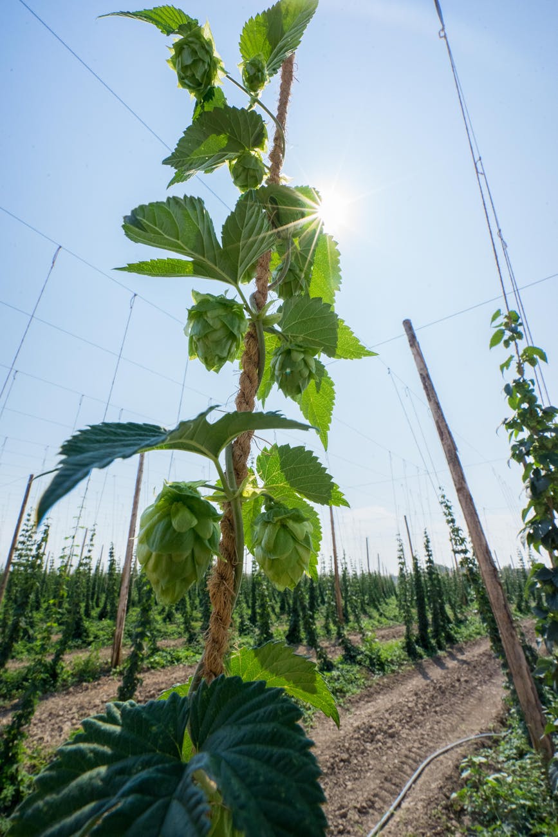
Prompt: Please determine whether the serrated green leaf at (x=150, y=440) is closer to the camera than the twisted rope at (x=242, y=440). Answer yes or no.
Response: yes

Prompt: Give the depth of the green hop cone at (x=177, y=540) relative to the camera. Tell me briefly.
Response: Close to 9.4 inches.

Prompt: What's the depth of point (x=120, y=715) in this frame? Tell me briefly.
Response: Depth: 9.1 inches.

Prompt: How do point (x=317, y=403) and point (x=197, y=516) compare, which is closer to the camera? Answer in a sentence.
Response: The nearer one is point (x=197, y=516).

